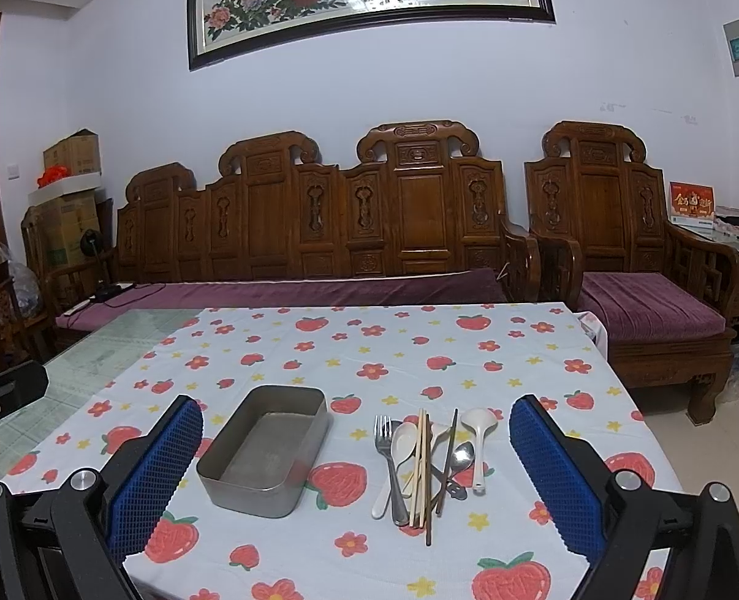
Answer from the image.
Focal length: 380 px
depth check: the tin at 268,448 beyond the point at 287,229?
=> no
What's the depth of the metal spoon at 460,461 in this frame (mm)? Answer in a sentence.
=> From the lens, the metal spoon at 460,461 is about 442 mm away.
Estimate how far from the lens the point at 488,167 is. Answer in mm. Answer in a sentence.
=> The point at 488,167 sits 1476 mm from the camera.
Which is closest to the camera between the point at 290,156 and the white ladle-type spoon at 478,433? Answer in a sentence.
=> Out of the point at 290,156 and the white ladle-type spoon at 478,433, closest to the camera is the white ladle-type spoon at 478,433.
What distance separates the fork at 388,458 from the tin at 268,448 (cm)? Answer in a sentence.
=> The tin at 268,448 lies at a distance from the fork at 388,458 of about 17.6 cm.
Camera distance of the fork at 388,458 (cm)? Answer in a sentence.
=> In camera coordinates, the fork at 388,458 has a depth of 47.2 cm.
